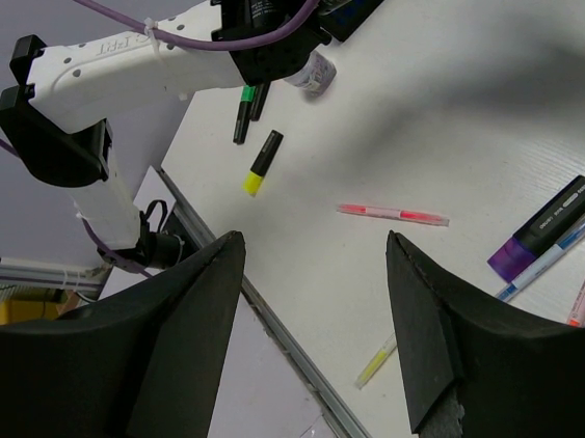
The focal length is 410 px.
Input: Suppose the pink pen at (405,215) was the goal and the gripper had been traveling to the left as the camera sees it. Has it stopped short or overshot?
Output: overshot
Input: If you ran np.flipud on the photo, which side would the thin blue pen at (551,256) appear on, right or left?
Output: right
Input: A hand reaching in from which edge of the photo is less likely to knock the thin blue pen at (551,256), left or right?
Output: left
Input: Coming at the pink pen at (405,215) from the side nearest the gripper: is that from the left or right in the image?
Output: left
